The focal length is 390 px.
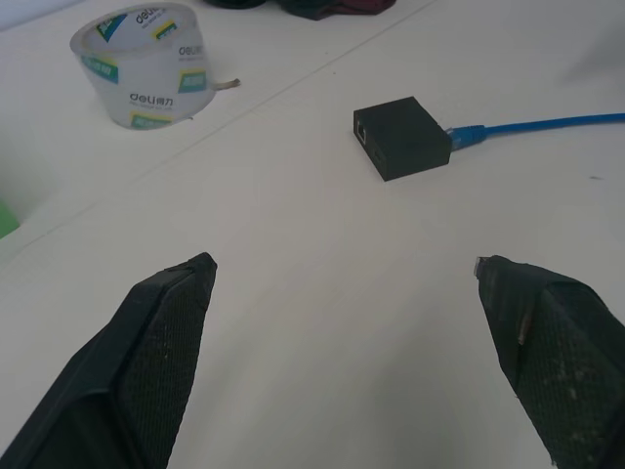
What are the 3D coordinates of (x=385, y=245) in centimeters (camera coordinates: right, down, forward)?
(3.8, 0.4, 20.2)

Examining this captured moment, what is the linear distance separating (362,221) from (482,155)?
96 millimetres

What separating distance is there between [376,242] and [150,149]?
0.177 meters

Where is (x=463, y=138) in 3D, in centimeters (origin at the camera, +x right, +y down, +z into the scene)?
(9.6, -6.3, 24.5)

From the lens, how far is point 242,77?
33.4 cm

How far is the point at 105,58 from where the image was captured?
0.850 ft

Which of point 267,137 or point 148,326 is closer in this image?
point 148,326

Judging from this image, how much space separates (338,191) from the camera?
23.2 centimetres

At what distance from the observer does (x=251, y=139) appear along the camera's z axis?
27.5 cm

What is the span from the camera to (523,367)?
0.252 ft

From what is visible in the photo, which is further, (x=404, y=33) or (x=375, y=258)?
(x=404, y=33)

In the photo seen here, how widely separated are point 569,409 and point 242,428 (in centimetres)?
10.2

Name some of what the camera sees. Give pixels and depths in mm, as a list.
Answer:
- box (400,136): 240 mm

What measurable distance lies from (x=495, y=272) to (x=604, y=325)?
0.028 meters

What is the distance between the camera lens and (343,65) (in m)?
0.338

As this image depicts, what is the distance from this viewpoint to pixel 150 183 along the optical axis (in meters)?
0.251

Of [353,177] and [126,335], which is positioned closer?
[126,335]

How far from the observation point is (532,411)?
75 mm
